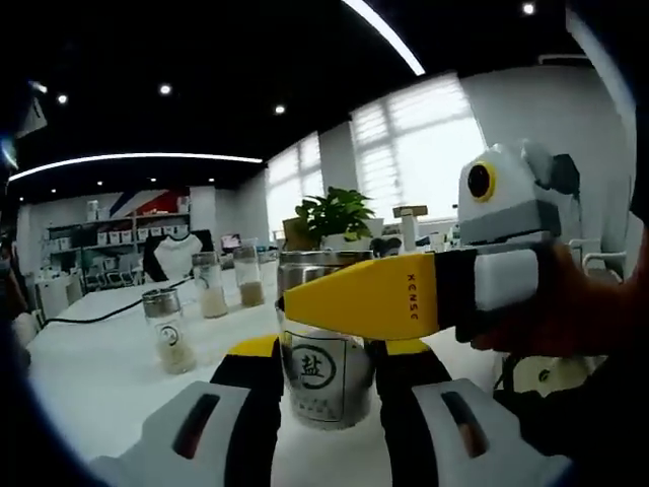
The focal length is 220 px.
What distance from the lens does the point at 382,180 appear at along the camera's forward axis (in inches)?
101.26

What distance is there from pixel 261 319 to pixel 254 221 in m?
4.761

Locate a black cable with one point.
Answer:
(105, 317)

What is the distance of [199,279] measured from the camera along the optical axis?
0.325m

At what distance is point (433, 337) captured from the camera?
203 millimetres

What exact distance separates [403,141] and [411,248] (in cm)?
182.8

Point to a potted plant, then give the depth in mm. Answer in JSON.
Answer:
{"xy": [335, 215], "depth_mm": 979}

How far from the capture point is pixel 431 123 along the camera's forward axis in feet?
6.683

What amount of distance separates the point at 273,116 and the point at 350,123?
4.271 feet

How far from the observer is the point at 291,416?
114mm

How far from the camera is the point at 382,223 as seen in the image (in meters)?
1.534

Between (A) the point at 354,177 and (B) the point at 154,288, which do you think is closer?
(B) the point at 154,288

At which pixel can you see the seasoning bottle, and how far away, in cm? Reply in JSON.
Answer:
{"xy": [322, 377], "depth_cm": 7.0}

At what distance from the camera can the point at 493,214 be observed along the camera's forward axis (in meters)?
0.104

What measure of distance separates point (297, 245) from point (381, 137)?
6.921 ft

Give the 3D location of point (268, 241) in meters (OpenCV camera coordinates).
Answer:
(-1.343, 0.004, 4.406)

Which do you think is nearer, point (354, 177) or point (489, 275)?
point (489, 275)

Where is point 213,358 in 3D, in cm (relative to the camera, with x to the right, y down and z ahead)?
(-13.6, 13.5, 19.2)

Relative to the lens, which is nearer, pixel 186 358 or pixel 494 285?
pixel 494 285

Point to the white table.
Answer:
(90, 375)

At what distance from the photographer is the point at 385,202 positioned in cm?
257.8
